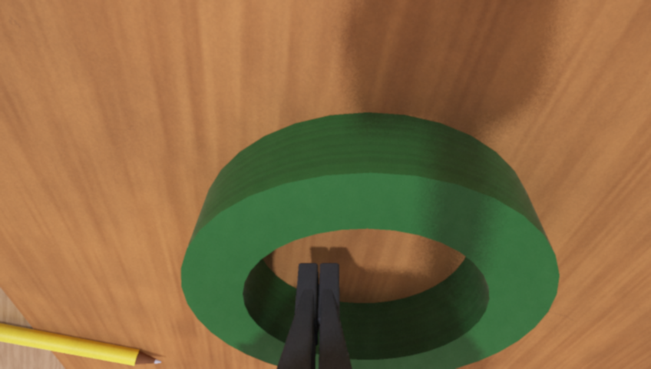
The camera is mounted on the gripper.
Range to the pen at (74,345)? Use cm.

20.0 centimeters

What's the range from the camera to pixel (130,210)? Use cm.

13.6 centimeters

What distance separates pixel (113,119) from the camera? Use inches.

4.4 inches

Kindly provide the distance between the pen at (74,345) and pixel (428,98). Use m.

0.207 meters

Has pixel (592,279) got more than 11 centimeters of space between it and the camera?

yes

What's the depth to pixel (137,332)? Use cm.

19.8 centimeters

